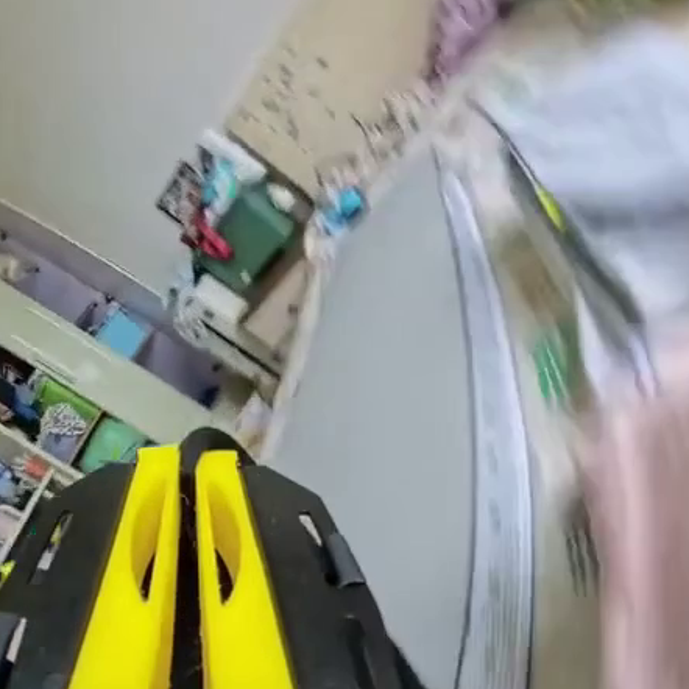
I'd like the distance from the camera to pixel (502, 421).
~44.4 cm
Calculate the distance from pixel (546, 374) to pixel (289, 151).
~193.6 cm
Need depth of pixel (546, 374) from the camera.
~43.5 cm
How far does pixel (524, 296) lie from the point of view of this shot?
~53.7 cm
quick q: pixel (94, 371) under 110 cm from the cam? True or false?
False
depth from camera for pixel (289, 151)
~207.2 cm
